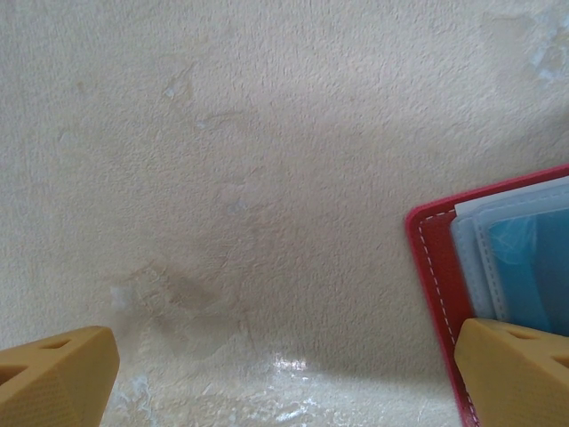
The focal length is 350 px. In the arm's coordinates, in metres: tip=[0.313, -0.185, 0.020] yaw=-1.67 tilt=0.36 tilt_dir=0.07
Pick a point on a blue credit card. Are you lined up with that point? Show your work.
Blue credit card: pixel (529, 267)
Going straight down, the gripper lands at: (285, 328)
Error right in the image ≈ 0.061 m
Error up in the image ≈ 0.022 m
Image right, in the arm's axes = (cos(yaw), sin(yaw)) = (cos(-1.67), sin(-1.67)) = (-0.099, -0.995)
Image up, in the arm's axes = (-sin(yaw), cos(yaw)) = (0.995, -0.099)
Move = error right × image right + error up × image up = 0.061 × (-0.099, -0.995) + 0.022 × (0.995, -0.099) = (0.016, -0.063) m
Target = tip + move = (0.313, -0.185) + (0.016, -0.063) = (0.329, -0.248) m
Distance to move = √(0.016² + (-0.063)²) = 0.065 m
Lined up (within 0.02 m)? 0.065 ≥ 0.02, so no
